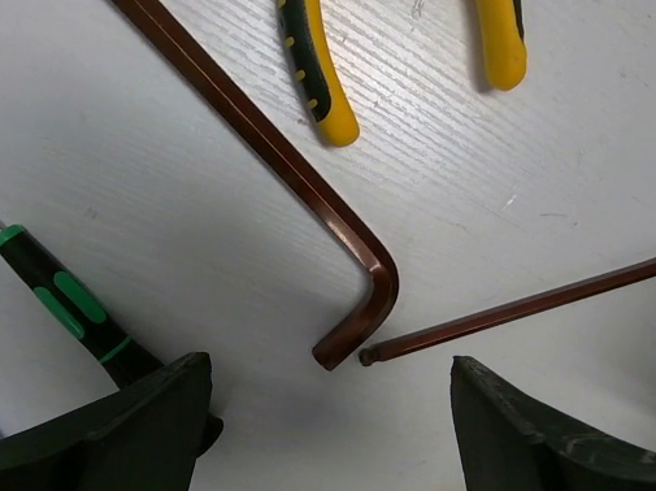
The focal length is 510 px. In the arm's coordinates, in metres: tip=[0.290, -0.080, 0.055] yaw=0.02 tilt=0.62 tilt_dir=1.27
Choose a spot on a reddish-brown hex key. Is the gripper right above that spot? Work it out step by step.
Reddish-brown hex key: pixel (287, 168)
Going straight down, the gripper lands at: (306, 319)
Offset right in the image ≈ -0.006 m
Offset up in the image ≈ 0.054 m
Image right, in the arm's axes = (cos(yaw), sin(yaw)) = (cos(0.02), sin(0.02)) = (1.000, 0.020)
Image up, in the arm's axes = (-sin(yaw), cos(yaw)) = (-0.020, 1.000)
Move = offset right × image right + offset up × image up = -0.006 × (1.000, 0.020) + 0.054 × (-0.020, 1.000) = (-0.007, 0.054) m
Target = tip + move = (0.290, -0.080) + (-0.007, 0.054) = (0.283, -0.026) m
Length of the move = √((-0.007)² + 0.054²) = 0.054 m
Lined up (within 0.02 m)? 0.054 ≥ 0.02, so no
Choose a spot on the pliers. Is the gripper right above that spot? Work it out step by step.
Pliers: pixel (299, 44)
Going straight down, the gripper lands at: (306, 319)
Offset right in the image ≈ -0.002 m
Offset up in the image ≈ 0.090 m
Image right, in the arm's axes = (cos(yaw), sin(yaw)) = (cos(0.02), sin(0.02)) = (1.000, 0.020)
Image up, in the arm's axes = (-sin(yaw), cos(yaw)) = (-0.020, 1.000)
Move = offset right × image right + offset up × image up = -0.002 × (1.000, 0.020) + 0.090 × (-0.020, 1.000) = (-0.004, 0.090) m
Target = tip + move = (0.290, -0.080) + (-0.004, 0.090) = (0.286, 0.010) m
Length of the move = √((-0.004)² + 0.090²) = 0.090 m
Lined up (within 0.02 m)? 0.090 ≥ 0.02, so no
